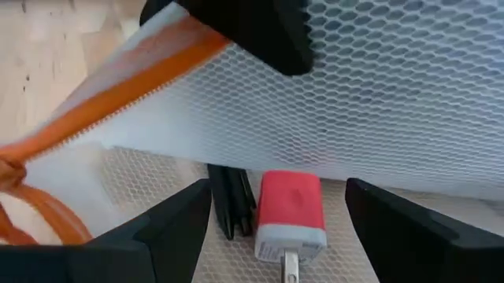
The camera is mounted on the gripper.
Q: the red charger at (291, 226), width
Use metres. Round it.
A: Probably around 0.03 metres.
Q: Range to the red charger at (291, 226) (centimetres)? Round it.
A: 12 centimetres, roughly.
